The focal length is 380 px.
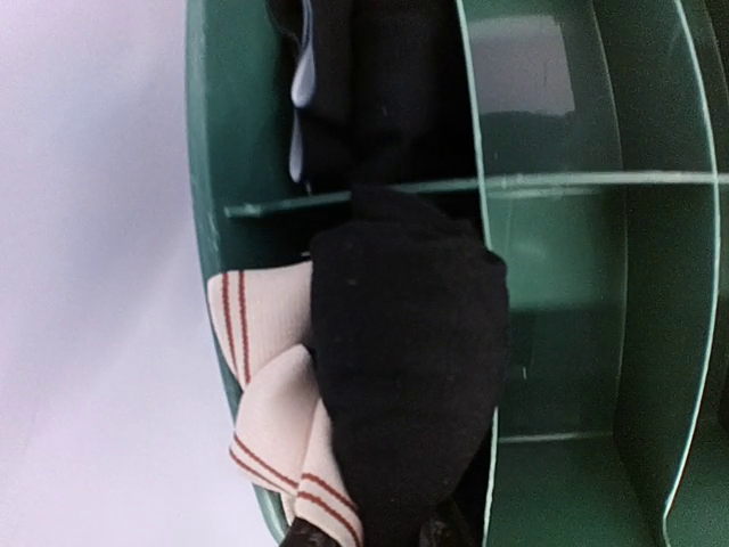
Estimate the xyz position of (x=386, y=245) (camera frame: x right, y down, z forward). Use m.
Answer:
(0.003, -0.008, 0.079)

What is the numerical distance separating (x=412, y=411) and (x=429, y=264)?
0.098 ft

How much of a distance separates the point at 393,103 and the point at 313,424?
0.288ft

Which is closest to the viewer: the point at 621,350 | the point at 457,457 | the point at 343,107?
the point at 457,457

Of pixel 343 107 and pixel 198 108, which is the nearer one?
pixel 198 108

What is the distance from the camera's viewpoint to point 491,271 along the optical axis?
81 mm

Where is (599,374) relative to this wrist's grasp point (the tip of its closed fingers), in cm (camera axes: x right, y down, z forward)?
(10.1, -1.3, 5.7)

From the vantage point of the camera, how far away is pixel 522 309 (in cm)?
15.3

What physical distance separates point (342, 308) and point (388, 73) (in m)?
0.07

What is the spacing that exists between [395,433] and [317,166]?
3.02 inches

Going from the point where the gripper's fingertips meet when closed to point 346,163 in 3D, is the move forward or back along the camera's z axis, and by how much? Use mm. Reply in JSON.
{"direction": "forward", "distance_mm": 18}

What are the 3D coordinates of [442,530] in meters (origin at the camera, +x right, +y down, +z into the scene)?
(0.013, 0.047, 0.062)

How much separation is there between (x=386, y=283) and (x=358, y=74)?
0.226 ft

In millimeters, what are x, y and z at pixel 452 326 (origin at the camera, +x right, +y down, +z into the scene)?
(16, 8, 76)

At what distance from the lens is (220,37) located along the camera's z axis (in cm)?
8.7

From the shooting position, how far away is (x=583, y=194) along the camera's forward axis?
13.9cm

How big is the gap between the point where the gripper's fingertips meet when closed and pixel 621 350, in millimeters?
124

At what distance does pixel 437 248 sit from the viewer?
7.8 cm

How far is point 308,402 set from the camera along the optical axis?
3.29 inches

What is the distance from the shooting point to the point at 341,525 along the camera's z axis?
6.7 cm

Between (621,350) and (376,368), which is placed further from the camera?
(621,350)

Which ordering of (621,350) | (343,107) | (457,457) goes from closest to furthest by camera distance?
1. (457,457)
2. (343,107)
3. (621,350)

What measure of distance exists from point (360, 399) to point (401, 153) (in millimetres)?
68

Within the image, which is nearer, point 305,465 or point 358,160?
point 305,465

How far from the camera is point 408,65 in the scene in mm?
99

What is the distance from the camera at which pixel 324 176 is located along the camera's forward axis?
111 mm

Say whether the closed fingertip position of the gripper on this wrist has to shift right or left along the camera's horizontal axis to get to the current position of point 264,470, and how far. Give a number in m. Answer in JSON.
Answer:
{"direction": "left", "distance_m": 0.027}
